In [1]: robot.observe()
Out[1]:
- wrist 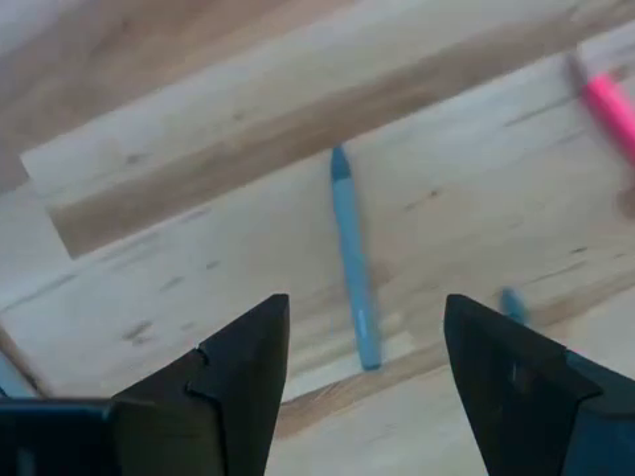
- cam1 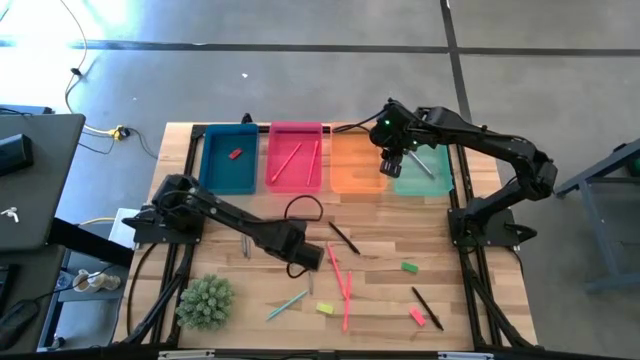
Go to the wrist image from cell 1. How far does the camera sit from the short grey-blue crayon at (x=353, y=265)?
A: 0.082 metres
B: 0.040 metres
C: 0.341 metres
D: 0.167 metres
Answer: D
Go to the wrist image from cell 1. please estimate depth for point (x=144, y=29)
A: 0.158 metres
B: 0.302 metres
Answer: A
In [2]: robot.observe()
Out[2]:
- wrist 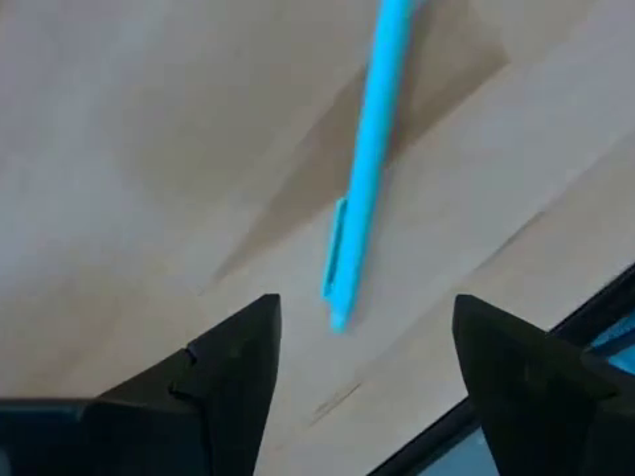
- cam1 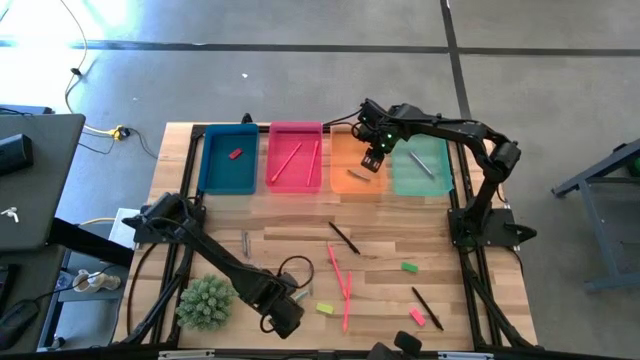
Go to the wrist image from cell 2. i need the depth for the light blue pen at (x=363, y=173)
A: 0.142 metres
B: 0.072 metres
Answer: A
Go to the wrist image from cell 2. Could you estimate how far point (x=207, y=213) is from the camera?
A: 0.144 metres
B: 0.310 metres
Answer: A
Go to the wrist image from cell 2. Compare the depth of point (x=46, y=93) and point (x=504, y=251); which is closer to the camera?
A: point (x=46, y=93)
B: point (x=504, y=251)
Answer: A
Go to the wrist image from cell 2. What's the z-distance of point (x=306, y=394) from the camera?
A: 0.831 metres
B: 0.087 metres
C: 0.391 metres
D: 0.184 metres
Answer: D
